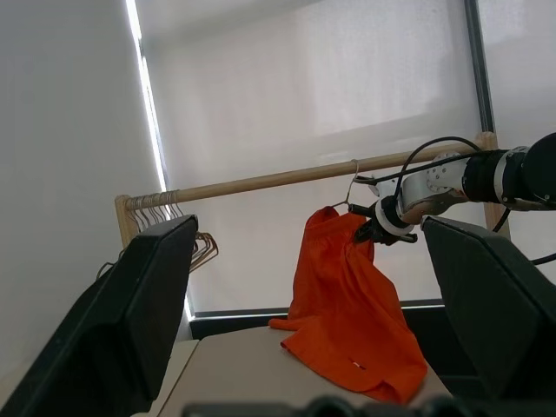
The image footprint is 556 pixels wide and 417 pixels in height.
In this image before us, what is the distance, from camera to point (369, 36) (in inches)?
45.07

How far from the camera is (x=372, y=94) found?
1.169 metres

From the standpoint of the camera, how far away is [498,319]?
7.1 cm

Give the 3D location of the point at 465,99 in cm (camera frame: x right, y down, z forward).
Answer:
(61.9, -36.2, 111.3)

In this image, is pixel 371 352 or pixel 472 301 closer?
pixel 472 301

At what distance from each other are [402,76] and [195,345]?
1.036 metres

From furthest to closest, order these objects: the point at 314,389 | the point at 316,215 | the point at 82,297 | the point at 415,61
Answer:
the point at 415,61 > the point at 316,215 > the point at 314,389 > the point at 82,297

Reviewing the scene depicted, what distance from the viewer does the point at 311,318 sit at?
67.8 centimetres

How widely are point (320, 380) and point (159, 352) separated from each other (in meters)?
0.496

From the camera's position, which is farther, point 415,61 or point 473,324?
point 415,61

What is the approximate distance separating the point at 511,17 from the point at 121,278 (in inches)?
52.03

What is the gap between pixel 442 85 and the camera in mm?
1121

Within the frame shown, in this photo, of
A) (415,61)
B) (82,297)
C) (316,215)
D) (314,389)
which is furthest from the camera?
(415,61)

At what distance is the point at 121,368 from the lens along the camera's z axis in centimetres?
6.6

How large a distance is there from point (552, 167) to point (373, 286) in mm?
345

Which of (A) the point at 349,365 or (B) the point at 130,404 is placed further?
(A) the point at 349,365

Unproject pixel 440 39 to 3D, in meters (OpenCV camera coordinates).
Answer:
(0.531, -0.554, 1.101)

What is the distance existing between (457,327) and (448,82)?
1.236 meters

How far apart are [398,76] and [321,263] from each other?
0.794m

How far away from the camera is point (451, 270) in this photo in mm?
91

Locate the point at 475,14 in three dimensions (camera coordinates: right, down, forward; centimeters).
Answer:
(60.5, -59.5, 102.7)

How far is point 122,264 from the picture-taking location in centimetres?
7.1

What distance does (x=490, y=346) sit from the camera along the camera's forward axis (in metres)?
0.074
